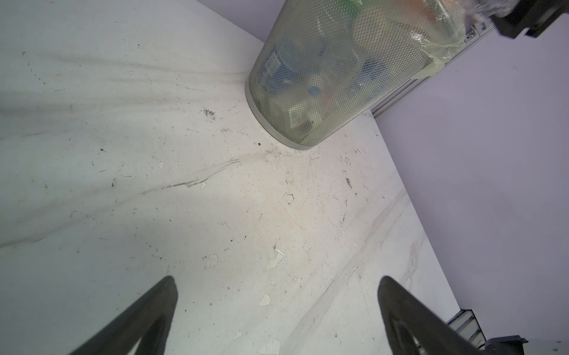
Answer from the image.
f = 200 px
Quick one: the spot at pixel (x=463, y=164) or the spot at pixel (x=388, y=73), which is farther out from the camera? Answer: The spot at pixel (x=463, y=164).
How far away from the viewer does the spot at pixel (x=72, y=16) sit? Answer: 27.1 cm.
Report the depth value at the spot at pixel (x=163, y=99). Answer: 29.7 cm.
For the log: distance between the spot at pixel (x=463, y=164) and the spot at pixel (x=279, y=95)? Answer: 67.2 cm.
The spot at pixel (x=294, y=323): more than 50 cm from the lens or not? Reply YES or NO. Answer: NO.
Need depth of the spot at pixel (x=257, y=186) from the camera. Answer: 32.9 cm.
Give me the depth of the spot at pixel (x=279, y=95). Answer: 35.4 cm.
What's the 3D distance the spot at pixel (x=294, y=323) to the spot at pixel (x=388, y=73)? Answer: 34.5 cm.
